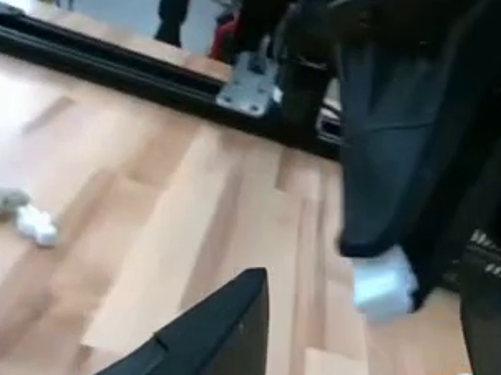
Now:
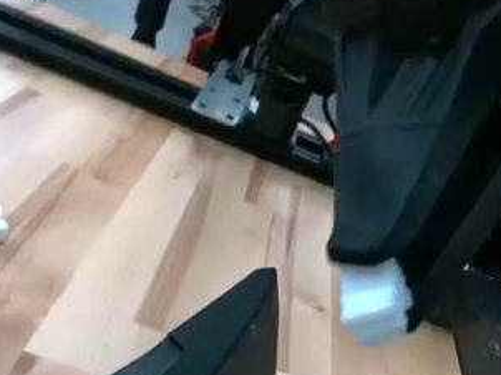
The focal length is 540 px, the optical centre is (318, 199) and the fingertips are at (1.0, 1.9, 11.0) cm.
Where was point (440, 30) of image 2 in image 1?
[427, 34]
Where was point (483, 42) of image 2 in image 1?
[466, 43]
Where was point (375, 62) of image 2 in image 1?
[374, 67]
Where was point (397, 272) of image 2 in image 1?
[402, 259]
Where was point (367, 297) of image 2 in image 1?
[374, 283]
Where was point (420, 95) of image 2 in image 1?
[414, 94]
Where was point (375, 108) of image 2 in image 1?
[375, 109]
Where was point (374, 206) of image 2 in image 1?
[373, 203]
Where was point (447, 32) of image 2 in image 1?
[434, 35]
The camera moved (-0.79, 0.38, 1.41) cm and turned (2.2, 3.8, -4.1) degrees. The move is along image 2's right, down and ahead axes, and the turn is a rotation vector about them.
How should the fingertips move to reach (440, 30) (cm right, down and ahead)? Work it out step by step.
In image 1: (427, 34)
Lens distortion: small
Without the rotation = (427, 34) rotated by (-2.2, -3.8, 4.1) degrees = (400, 65)
Disparity in x = 400 - 440 = -40 px
Pixels from centre = 400 - 318 = 82 px
Depth = (focal length * move right - pixels from centre * move ahead) / disparity = (540 * (-0.79) - 82 * 1.41) / (-40) = (-426.6 - 115.62) / (-40) = -542.22 / (-40) = 13.6 cm
Right of the camera = (x - centre x) * depth / focal length = (440 - 318) * 13.6 / 540 = 3.1 cm
Down from the camera = (y - centre y) * depth / focal length = (30 - 199) * 13.6 / 540 = -4.3 cm
Offset = (right, down, depth) - fingertips = (3.1, -4.3, 13.6) - (1.0, 1.9, 11.0) = (2.1, -6.2, 2.6) cm
Is that point where the fingertips would close? no
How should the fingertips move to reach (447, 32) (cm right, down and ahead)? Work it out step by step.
In image 1: (434, 35)
Lens distortion: small
Without the rotation = (434, 35) rotated by (-2.2, -3.8, 4.1) degrees = (406, 66)
Disparity in x = 406 - 447 = -41 px
Pixels from centre = 406 - 318 = 88 px
Depth = (focal length * move right - pixels from centre * move ahead) / disparity = (540 * (-0.79) - 88 * 1.41) / (-41) = (-426.6 - 124.08) / (-41) = -550.68 / (-41) = 13.4 cm
Right of the camera = (x - centre x) * depth / focal length = (447 - 318) * 13.4 / 540 = 3.2 cm
Down from the camera = (y - centre y) * depth / focal length = (32 - 199) * 13.4 / 540 = -4.1 cm
Offset = (right, down, depth) - fingertips = (3.2, -4.1, 13.4) - (1.0, 1.9, 11.0) = (2.2, -6.0, 2.4) cm
Is that point where the fingertips would close? no
